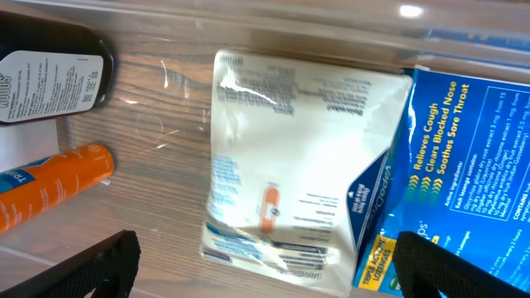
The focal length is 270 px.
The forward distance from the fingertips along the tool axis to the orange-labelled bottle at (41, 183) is 4.9 cm.
